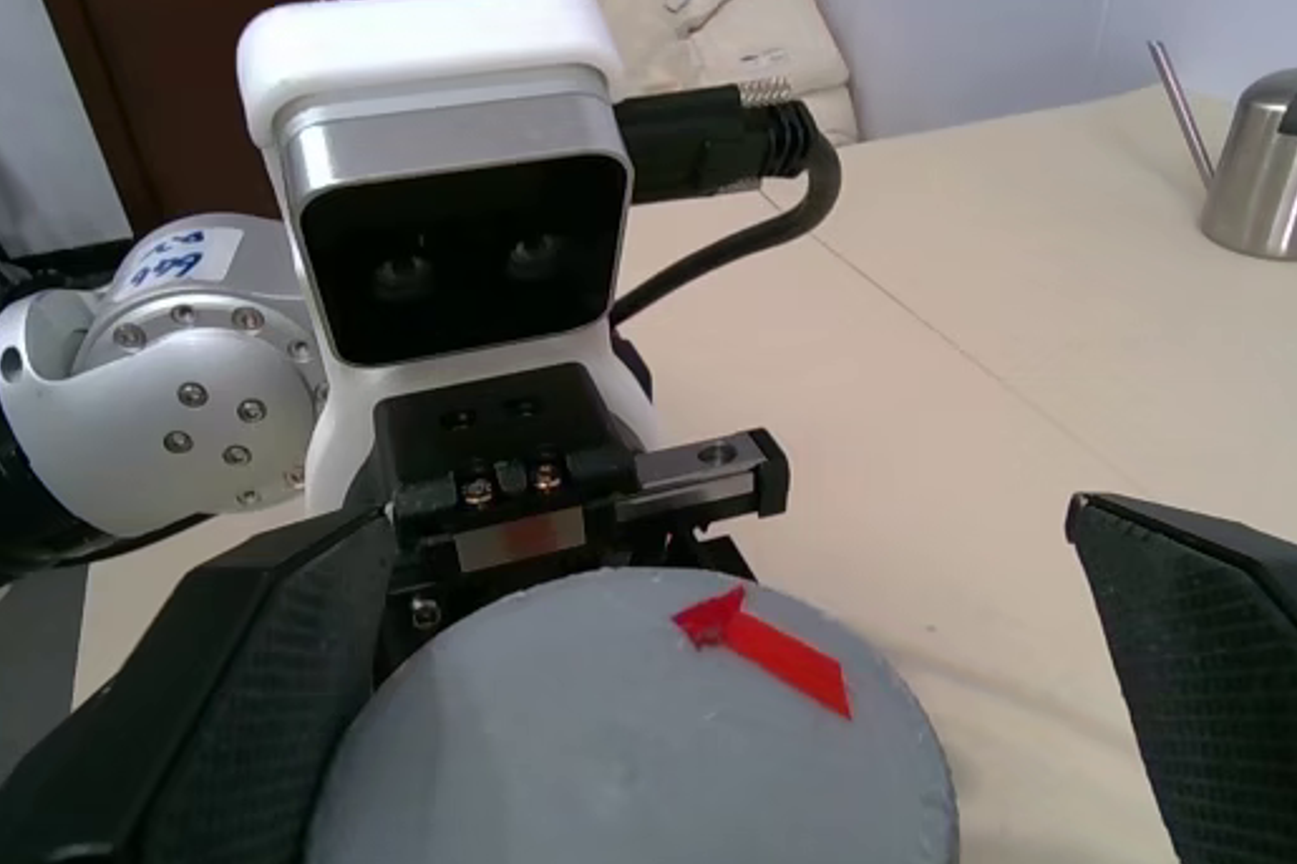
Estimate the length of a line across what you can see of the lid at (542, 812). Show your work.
Physical span ≈ 4.8 cm
Edges: (318, 812), (955, 812)
Apparent span = 955 − 318 = 637 px
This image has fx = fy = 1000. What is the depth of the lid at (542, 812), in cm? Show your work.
Depth = focal length × physical span ÷ apparent span = 1000 × 4.8 ÷ 637 = 7.5 cm
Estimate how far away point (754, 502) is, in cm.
15.5
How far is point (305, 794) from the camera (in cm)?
7.3
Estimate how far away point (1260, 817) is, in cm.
7.1
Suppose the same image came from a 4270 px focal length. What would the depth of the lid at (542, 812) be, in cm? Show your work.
Depth = focal length × physical span ÷ apparent span = 4270 × 4.8 ÷ 637 = 32.2 cm
